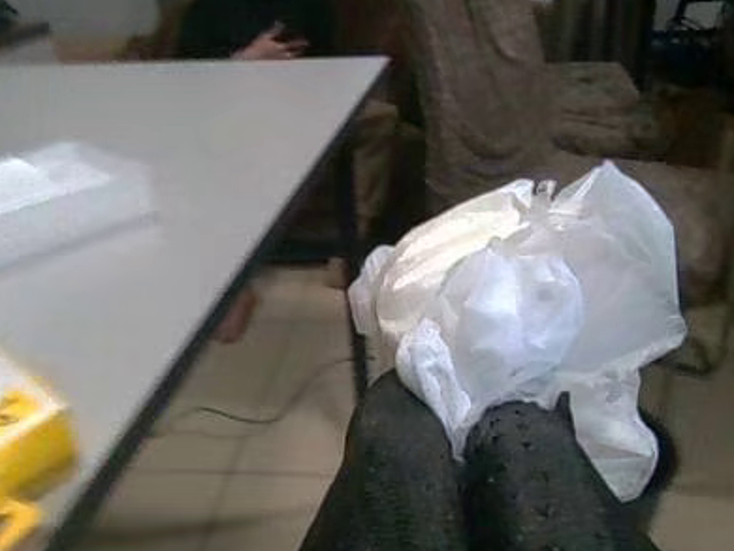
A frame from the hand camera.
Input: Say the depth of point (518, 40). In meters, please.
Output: Looks like 1.294 meters.
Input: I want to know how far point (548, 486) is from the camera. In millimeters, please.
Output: Depth: 66 millimeters.
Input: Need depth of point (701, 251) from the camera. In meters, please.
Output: I'd estimate 1.016 meters.
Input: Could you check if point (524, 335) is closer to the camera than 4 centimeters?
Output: nope
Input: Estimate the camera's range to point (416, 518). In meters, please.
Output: Close to 0.062 meters.
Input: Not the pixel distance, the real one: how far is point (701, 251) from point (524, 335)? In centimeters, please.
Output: My estimate is 102.1 centimeters.
